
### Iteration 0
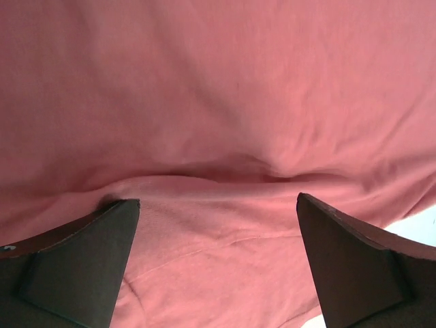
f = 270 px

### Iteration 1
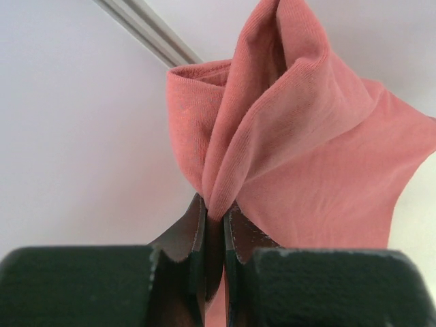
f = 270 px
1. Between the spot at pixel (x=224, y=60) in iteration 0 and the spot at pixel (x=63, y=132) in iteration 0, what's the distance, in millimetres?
Estimated: 85 millimeters.
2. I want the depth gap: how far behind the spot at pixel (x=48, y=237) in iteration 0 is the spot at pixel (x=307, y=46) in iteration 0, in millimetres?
Around 61 millimeters, I think.
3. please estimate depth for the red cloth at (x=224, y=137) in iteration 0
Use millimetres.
Roughly 153 millimeters.
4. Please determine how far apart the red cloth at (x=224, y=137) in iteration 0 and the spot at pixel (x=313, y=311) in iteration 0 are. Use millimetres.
approx 221 millimeters
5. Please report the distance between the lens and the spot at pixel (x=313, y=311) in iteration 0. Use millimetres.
270 millimeters.
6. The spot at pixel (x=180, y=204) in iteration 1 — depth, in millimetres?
475 millimeters or so.
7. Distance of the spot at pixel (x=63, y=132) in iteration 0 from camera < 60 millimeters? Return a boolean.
False
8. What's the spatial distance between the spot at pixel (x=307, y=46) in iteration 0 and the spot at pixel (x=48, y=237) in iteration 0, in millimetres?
Roughly 152 millimeters.
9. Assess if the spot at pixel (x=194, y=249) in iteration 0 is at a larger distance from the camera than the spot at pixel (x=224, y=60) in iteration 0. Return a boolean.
True
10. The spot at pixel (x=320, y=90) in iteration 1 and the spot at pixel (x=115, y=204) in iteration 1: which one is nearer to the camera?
The spot at pixel (x=320, y=90) in iteration 1 is in front.
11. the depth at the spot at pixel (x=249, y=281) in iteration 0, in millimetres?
212 millimeters from the camera.
